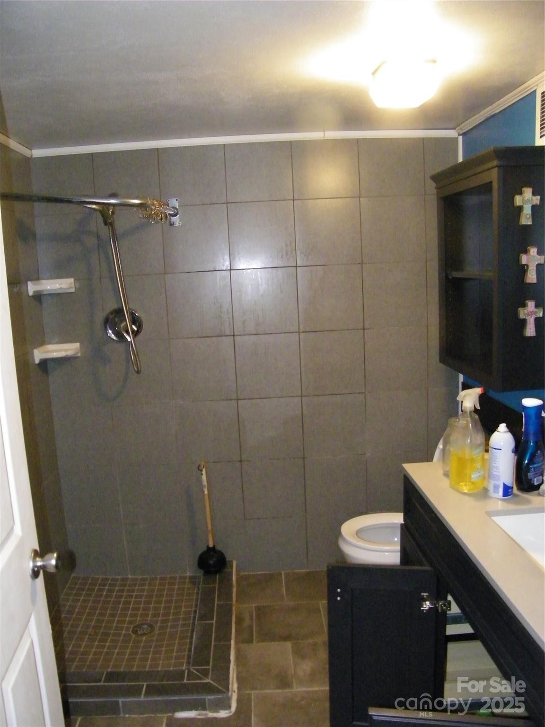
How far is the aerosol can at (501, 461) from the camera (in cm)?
154.1
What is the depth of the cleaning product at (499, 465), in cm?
154.1
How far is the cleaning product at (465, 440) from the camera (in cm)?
158.7
